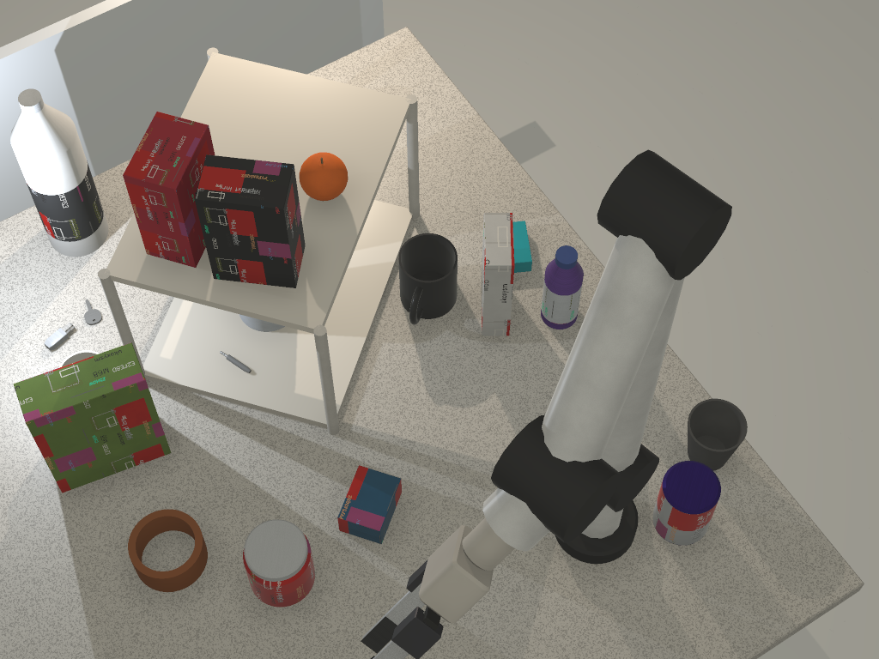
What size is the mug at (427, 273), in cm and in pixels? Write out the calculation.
Real size ~ 12.1 cm
Edge pixels: (427, 233), (427, 318)
Size in the image = 318 - 233 = 85 px
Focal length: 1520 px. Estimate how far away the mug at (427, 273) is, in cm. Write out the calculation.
Depth = focal length * real size / size in the image = 1520 * 12.1 / 85 = 216.4 cm
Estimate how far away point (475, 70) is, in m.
3.18
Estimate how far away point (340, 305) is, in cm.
216.4
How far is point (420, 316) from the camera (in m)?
2.14
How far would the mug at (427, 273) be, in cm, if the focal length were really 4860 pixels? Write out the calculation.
Depth = focal length * real size / size in the image = 4860 * 12.1 / 85 = 691.8 cm
